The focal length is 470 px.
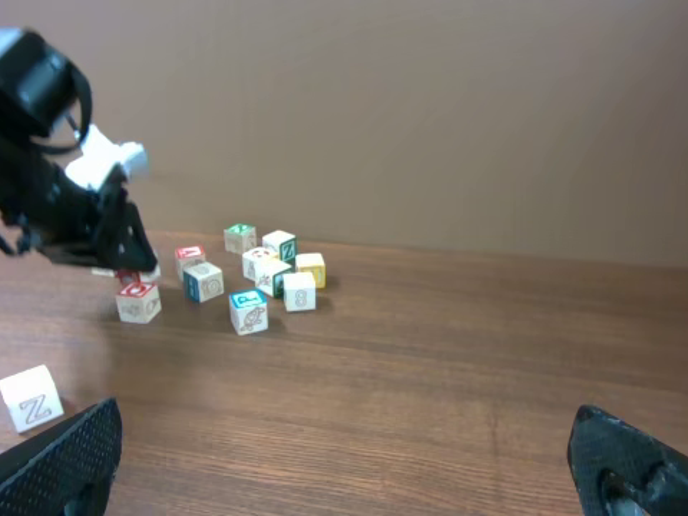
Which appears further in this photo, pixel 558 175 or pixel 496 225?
pixel 496 225

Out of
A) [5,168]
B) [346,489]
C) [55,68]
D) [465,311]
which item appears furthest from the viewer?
[465,311]

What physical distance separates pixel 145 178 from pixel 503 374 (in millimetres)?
528

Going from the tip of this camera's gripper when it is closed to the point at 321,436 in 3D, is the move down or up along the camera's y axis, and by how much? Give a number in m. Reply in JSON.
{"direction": "down", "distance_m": 0.091}

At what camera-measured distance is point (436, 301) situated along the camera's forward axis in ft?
1.643

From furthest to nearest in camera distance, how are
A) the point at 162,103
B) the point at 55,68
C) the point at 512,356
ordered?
the point at 162,103, the point at 512,356, the point at 55,68

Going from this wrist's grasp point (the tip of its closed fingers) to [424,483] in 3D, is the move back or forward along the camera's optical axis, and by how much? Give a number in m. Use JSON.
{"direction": "forward", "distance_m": 0.200}

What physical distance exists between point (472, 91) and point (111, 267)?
17.14 inches

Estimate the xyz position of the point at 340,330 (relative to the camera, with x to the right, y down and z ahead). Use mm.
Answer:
(-3, 69, 446)

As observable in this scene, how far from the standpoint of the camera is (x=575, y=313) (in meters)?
0.489

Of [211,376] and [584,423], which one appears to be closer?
[584,423]

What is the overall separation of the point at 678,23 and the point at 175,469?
2.082 feet

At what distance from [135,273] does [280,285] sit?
0.143m

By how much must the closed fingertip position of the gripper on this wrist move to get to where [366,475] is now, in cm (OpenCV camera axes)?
(1.4, 10.6, 20.5)

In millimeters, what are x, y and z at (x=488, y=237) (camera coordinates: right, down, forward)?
(193, -28, 621)

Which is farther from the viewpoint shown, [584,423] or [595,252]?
[595,252]

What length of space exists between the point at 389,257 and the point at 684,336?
324mm

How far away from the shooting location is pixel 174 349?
41.0cm

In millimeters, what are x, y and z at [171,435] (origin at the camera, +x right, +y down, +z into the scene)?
(-121, 124, 324)

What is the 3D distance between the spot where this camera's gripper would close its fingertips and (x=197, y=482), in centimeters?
24.2

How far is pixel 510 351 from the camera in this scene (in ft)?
1.393

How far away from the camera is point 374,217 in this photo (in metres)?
0.630

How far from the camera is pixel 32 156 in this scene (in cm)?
35.0

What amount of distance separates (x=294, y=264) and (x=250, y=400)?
0.752 ft

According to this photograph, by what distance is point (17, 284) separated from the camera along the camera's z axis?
19.88 inches

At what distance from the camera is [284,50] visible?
21.70 inches

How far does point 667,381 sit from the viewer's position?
15.42 inches
